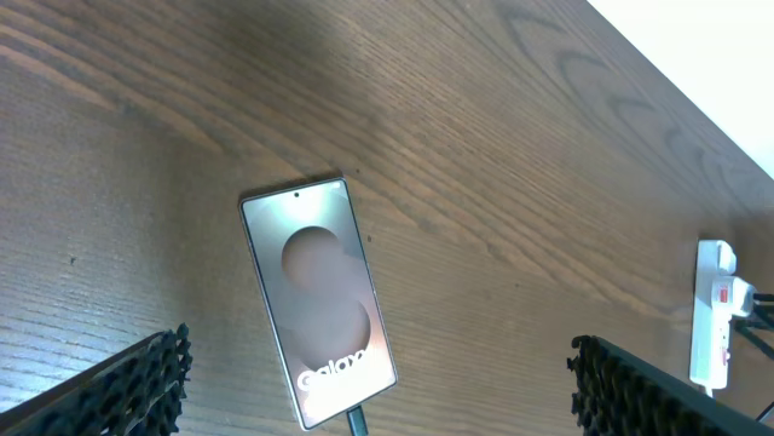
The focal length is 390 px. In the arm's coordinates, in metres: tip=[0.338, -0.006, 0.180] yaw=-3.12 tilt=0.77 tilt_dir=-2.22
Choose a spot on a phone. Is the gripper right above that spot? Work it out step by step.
Phone: pixel (316, 280)
Where the gripper would land: (238, 299)
Gap right in the picture ≈ 0.049 m
Gap up in the picture ≈ 0.013 m
Picture right, in the arm's axes = (cos(yaw), sin(yaw)) = (cos(-3.12), sin(-3.12)) = (-1.000, -0.022)
Picture up, in the arm's axes = (-sin(yaw), cos(yaw)) = (0.022, -1.000)
Move = gap right × picture right + gap up × picture up = 0.049 × (-1.000, -0.022) + 0.013 × (0.022, -1.000) = (-0.049, -0.014) m
Goal = tip + move = (0.338, -0.006) + (-0.049, -0.014) = (0.289, -0.020) m
Length of the move = √((-0.049)² + (-0.014)²) = 0.051 m
Lined up (within 0.02 m)? 0.051 ≥ 0.02, so no
